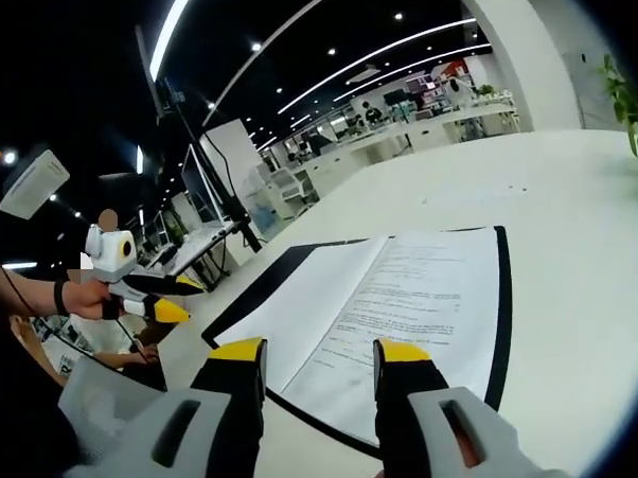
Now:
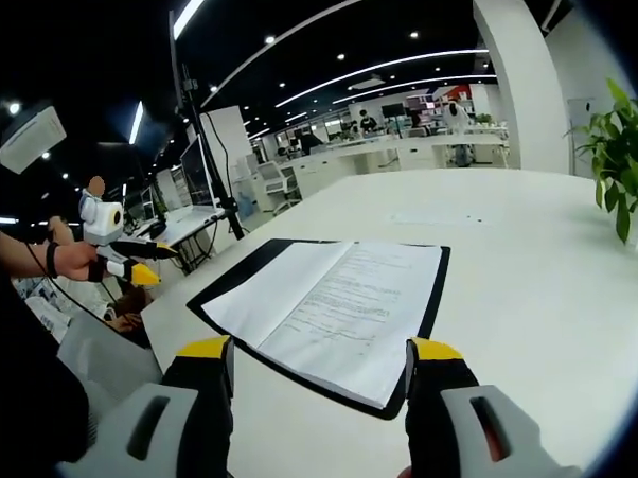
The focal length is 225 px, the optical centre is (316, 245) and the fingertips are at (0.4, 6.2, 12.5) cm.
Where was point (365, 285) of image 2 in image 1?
[413, 293]
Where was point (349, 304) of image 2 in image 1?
[397, 323]
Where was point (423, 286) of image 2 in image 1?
[487, 283]
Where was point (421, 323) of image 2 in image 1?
[496, 335]
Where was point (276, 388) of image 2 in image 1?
[307, 442]
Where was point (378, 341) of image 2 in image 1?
[448, 372]
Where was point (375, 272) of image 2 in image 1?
[423, 273]
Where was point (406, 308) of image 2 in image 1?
[474, 318]
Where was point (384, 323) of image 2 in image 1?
[448, 345]
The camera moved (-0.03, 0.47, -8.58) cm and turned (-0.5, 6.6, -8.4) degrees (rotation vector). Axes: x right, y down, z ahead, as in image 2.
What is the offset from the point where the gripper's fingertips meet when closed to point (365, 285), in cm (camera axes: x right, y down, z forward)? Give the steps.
Match in image 1: (413, 293)
Lens distortion: too large to triangulate
Depth by eye ≈ 34.1 cm
Right of the camera ≈ 7.6 cm
Down from the camera ≈ 6.2 cm
From the fingertips = (right, down, depth) - fingertips = (7.6, 6.2, 34.1) - (0.4, 6.2, 12.5) = (7.2, 0.0, 21.6) cm
Between the fingers? no
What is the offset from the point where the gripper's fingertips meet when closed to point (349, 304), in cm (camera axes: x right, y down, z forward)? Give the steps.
Match in image 1: (397, 323)
Lens distortion: too large to triangulate
Depth by eye ≈ 31.3 cm
Right of the camera ≈ 4.7 cm
Down from the camera ≈ 8.5 cm
From the fingertips = (right, down, depth) - fingertips = (4.7, 8.5, 31.3) - (0.4, 6.2, 12.5) = (4.3, 2.3, 18.8) cm
Between the fingers? no
